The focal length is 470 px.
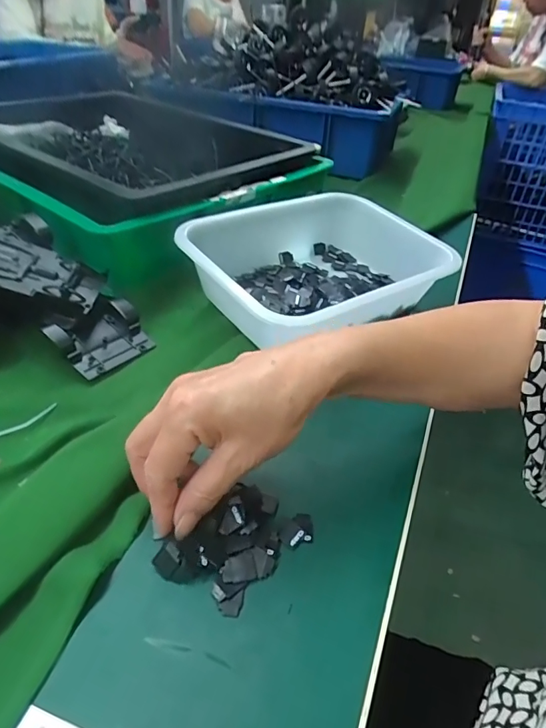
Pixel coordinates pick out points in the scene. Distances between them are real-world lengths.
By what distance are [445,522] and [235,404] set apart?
3.401ft

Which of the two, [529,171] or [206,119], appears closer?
[206,119]

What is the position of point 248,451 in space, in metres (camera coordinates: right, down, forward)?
(-0.013, 0.047, 0.251)

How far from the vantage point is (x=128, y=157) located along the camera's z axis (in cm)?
66.1

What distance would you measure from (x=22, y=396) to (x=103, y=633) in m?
0.198

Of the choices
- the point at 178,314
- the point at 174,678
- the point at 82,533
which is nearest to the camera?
the point at 174,678

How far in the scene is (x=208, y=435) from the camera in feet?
0.813

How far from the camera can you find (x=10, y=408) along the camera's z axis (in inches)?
13.78

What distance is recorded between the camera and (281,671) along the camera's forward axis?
0.228m

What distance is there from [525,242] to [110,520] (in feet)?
5.667

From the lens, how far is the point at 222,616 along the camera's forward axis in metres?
0.246

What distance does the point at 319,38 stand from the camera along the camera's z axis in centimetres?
81.9

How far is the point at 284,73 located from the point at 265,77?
3.4 cm

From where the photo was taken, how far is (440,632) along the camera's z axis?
969 mm

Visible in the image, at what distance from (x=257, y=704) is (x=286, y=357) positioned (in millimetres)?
169

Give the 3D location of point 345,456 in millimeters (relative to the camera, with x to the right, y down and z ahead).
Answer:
(51, 66, 331)

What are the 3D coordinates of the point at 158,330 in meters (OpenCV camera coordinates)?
(-0.108, -0.032, 0.439)

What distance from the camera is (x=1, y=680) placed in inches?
8.56

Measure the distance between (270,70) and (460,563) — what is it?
108.1cm

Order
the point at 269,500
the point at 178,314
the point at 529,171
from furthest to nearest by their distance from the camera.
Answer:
1. the point at 529,171
2. the point at 178,314
3. the point at 269,500

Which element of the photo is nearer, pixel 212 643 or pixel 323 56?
pixel 212 643

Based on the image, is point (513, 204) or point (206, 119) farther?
point (513, 204)

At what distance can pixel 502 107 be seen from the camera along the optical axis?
1.472m
